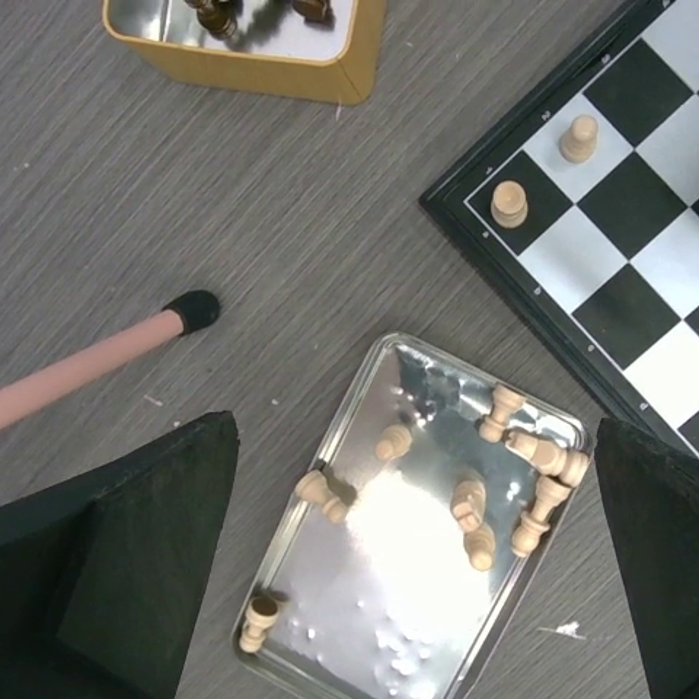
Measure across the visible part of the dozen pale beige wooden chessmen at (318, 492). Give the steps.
Real size ≈ 2.8 cm
Edge pixels: (302, 477), (343, 517)
Size in the image = √((343 - 302)² + (517 - 477)²) = 57 px
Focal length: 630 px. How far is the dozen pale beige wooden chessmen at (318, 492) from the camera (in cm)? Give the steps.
Distance from the camera = focal length × real size / size in the image = 630 × 2.8 / 57 = 30.9 cm
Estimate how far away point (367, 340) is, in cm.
32.1
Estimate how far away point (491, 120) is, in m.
0.31
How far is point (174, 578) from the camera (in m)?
0.11
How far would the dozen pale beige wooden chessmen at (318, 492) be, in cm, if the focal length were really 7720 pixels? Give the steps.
Distance from the camera = focal length × real size / size in the image = 7720 × 2.8 / 57 = 379.2 cm
